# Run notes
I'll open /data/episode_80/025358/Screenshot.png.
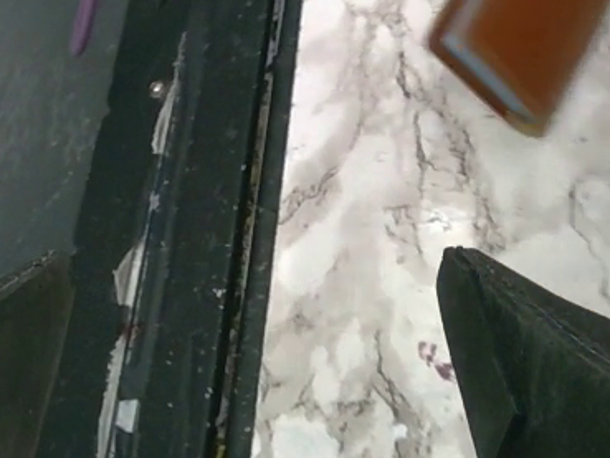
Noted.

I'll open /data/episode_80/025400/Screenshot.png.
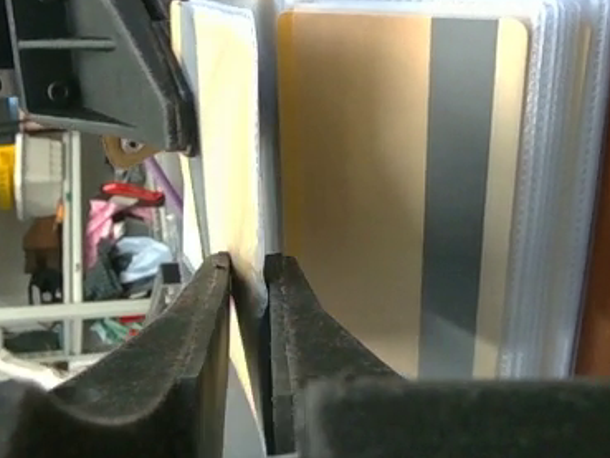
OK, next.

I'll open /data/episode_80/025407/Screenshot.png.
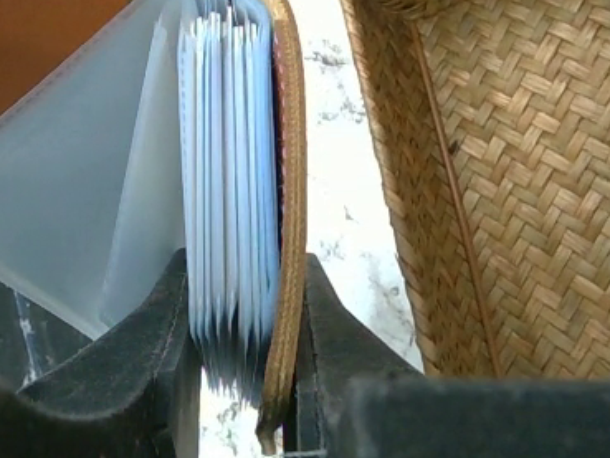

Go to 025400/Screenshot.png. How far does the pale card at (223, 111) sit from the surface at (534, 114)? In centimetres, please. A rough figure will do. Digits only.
6
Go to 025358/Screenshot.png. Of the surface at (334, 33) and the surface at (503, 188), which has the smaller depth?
surface at (503, 188)
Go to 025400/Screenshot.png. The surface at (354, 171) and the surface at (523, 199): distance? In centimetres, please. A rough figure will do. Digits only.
4
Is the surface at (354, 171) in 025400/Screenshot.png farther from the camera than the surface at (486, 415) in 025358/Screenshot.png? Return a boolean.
true
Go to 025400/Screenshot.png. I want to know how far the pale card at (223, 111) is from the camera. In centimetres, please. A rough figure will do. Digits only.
13
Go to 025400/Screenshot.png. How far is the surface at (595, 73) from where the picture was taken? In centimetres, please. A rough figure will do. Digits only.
12
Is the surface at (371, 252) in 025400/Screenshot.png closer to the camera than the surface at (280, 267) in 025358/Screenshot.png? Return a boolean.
true
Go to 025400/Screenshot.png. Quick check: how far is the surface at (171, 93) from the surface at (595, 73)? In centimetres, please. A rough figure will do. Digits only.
9
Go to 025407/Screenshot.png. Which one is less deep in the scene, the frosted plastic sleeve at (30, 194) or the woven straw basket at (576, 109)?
frosted plastic sleeve
